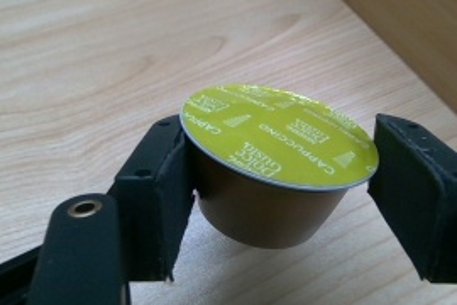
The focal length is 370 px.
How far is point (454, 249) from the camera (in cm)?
6.9
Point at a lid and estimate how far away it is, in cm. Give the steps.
Pixel: (269, 133)
Opposite edges: (183, 105), (374, 169)
Size in pixels = sqrt((374 - 183)^2 + (169 - 105)^2) = 201 px
Actual size: about 4.8 cm
Depth = focal length * actual size / size in pixels = 370 * 4.8 / 201 = 8.8 cm
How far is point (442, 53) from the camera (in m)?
0.178
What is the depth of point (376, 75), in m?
0.199
